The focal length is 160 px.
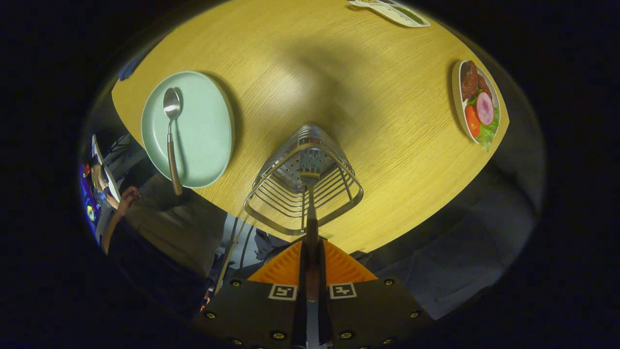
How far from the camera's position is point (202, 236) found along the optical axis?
0.355 meters

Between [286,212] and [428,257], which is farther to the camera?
[428,257]

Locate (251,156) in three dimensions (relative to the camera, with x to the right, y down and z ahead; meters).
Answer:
(-0.088, -0.039, 0.209)

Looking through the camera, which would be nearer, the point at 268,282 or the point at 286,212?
the point at 268,282

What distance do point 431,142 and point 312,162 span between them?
0.188 meters

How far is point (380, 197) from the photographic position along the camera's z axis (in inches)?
9.98

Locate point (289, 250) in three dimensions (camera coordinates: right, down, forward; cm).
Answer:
(-1.9, 6.4, 11.6)

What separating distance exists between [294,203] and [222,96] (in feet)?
0.710

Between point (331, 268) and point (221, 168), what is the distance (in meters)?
0.197

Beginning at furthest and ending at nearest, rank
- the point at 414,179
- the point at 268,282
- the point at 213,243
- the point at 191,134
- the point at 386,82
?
the point at 213,243
the point at 414,179
the point at 191,134
the point at 386,82
the point at 268,282

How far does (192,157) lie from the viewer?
0.197 m

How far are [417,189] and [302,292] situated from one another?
0.267m

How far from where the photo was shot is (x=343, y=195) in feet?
0.831

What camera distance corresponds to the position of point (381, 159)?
8.23 inches

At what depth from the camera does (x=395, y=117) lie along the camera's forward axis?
0.559ft

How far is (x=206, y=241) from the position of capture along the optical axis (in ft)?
1.183

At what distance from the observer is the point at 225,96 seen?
137mm
